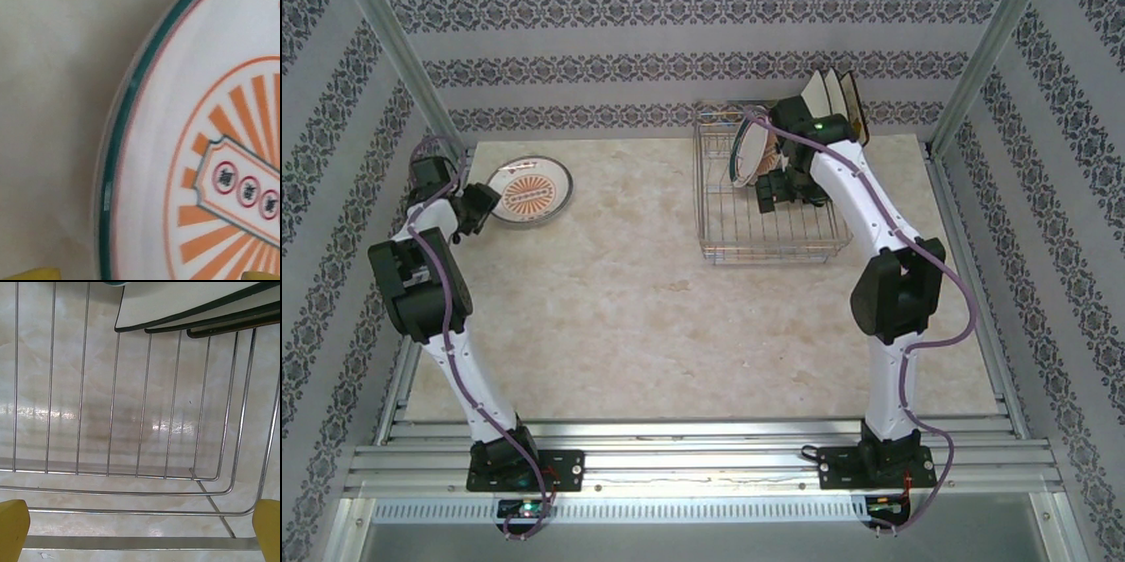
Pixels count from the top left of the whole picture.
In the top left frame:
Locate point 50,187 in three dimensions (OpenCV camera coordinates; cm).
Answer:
(-2.8, 1.5, 13.3)

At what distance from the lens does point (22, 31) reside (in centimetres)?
12.7

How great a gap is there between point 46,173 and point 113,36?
0.170ft

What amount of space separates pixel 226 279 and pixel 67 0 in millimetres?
122

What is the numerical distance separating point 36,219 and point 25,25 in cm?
6.0

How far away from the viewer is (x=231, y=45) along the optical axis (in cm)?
16.2

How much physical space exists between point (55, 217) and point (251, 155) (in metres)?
0.086

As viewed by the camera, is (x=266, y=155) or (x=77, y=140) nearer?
(x=77, y=140)

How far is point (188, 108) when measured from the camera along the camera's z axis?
0.503 ft

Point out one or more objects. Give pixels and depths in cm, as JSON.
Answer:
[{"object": "round plate", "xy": [271, 177], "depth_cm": 18.2}]

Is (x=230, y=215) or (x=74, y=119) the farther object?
(x=230, y=215)

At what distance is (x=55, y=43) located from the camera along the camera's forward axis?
13.3cm

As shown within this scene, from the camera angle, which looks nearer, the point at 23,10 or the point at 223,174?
the point at 23,10

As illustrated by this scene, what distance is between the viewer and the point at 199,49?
0.150 metres

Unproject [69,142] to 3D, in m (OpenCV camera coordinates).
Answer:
(-0.023, 0.001, 0.136)

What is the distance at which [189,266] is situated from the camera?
157mm

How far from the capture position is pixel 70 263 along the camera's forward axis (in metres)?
0.138

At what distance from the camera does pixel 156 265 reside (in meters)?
0.147
